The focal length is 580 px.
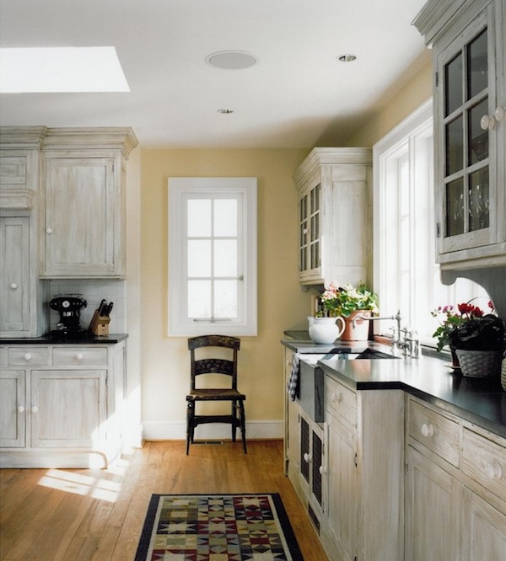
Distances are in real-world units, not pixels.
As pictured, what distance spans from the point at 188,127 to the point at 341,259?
1.56 metres

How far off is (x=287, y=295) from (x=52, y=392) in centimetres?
211

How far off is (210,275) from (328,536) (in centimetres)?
276

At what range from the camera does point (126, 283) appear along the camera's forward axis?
195 inches

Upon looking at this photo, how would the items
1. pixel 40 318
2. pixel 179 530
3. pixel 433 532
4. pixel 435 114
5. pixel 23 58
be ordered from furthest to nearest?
pixel 40 318 → pixel 23 58 → pixel 179 530 → pixel 435 114 → pixel 433 532

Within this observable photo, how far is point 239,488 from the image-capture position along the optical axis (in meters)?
3.79

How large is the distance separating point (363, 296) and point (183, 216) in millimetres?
1901

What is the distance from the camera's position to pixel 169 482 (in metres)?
3.93

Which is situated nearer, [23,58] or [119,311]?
[23,58]

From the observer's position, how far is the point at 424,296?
3439 mm

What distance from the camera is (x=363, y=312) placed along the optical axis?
3.98 metres

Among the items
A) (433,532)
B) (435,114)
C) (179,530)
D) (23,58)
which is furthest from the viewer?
(23,58)

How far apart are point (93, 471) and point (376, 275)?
247 cm

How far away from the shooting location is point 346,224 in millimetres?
4195

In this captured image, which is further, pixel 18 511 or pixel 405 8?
pixel 18 511

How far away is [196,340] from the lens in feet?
16.1

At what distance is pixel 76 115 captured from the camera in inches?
165

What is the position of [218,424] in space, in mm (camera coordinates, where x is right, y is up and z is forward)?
(-296, -1246, 5020)

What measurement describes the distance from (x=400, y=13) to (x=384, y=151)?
1.34m

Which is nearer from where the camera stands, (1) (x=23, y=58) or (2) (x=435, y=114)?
(2) (x=435, y=114)

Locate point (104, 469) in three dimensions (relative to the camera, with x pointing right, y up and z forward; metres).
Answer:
(-1.08, -1.39, 4.24)

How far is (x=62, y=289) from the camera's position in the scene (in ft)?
16.0

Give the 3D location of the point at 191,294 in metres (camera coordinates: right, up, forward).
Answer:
(-0.54, -0.12, 5.09)
